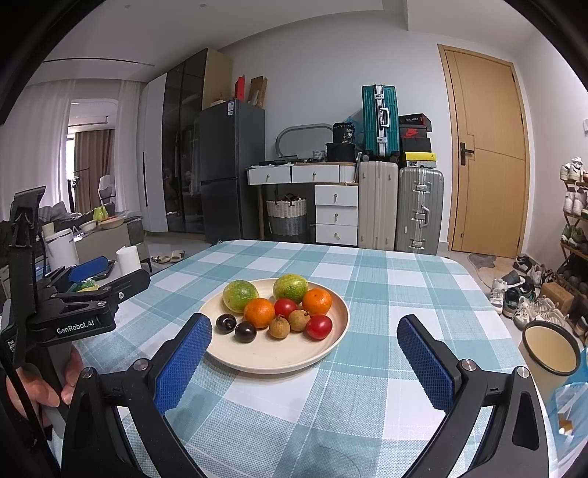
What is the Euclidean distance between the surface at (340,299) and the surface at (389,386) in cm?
14
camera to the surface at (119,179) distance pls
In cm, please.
223
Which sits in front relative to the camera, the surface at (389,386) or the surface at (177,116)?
surface at (389,386)
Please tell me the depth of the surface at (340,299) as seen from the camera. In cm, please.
30
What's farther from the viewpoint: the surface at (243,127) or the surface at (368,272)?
surface at (243,127)
